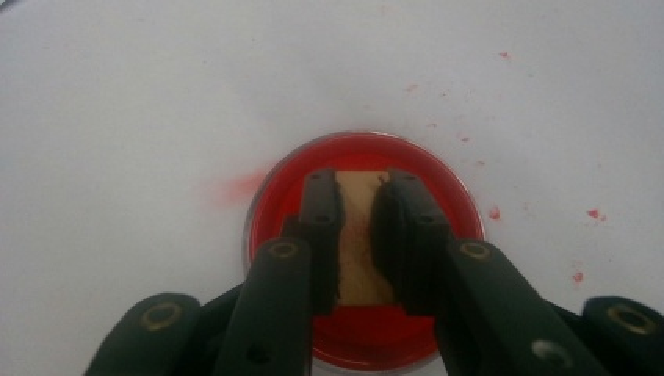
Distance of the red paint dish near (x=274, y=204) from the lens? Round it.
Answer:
That's 11 cm.
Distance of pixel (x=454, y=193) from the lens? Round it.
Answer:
That's 11 cm.
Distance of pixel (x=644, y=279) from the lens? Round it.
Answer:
That's 13 cm.
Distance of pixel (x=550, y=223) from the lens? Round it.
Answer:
That's 13 cm.
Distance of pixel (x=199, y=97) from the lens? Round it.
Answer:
That's 14 cm.
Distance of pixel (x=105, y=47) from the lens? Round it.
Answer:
That's 14 cm.
